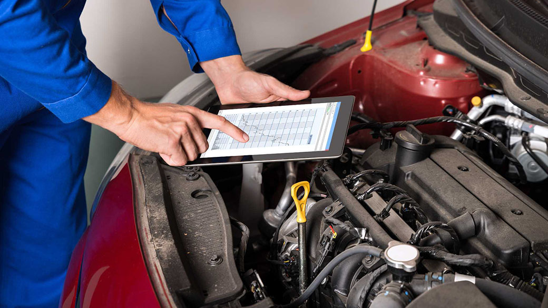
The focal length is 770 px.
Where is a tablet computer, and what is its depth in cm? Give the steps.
Pixel: (280, 132)
Edge pixels: (187, 163), (350, 120)
Size in pixels = sqrt((350 - 187)^2 + (163 - 120)^2) = 169 px
True size ≈ 23.5 cm
Distance from the camera = focal length * true size / size in pixels = 770 * 23.5 / 169 = 107.1 cm
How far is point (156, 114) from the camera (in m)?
1.050
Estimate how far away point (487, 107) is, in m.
1.224
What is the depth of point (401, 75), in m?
1.320
